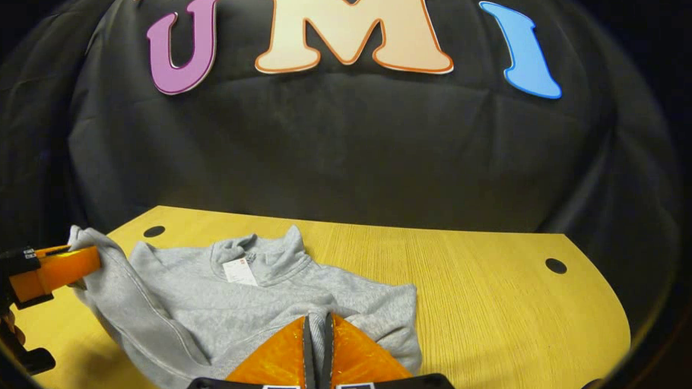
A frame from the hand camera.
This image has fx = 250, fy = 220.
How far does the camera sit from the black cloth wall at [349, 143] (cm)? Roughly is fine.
44 cm.
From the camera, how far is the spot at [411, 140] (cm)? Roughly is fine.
43 cm.
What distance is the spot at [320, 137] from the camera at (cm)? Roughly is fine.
45 cm.
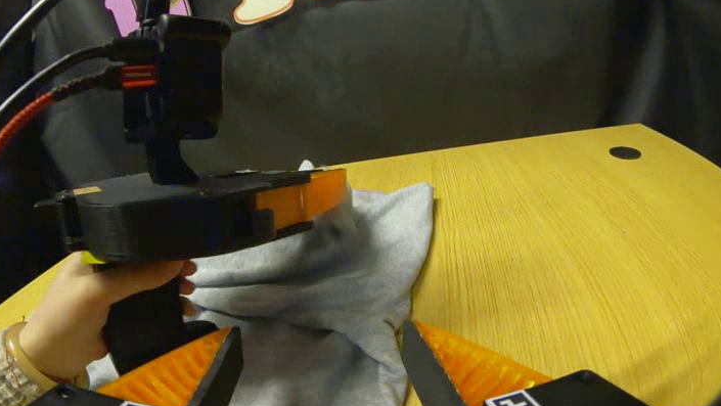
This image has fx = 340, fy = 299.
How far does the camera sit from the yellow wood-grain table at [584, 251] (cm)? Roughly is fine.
24 cm.
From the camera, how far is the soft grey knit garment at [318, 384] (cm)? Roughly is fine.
18 cm.
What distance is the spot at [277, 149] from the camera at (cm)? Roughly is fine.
64 cm.
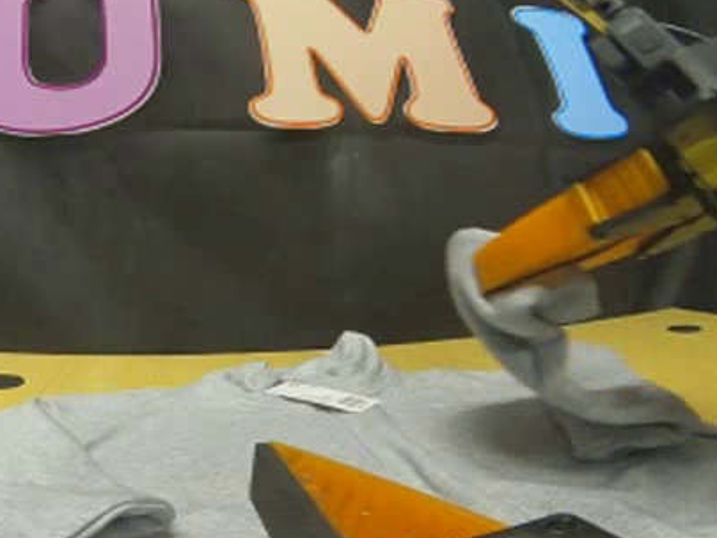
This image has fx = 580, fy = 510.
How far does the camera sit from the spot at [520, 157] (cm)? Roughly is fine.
76 cm.
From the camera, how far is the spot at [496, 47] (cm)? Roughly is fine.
79 cm.
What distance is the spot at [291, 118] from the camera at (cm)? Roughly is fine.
66 cm.
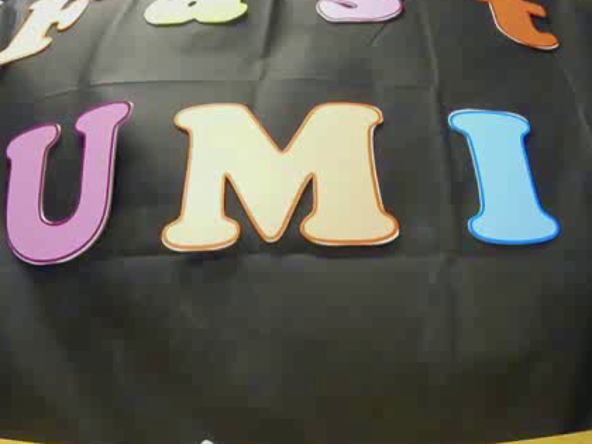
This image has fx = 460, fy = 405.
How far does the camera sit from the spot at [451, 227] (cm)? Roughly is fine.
69 cm.
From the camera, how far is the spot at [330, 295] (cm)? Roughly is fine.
65 cm.
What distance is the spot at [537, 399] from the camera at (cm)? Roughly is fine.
58 cm.
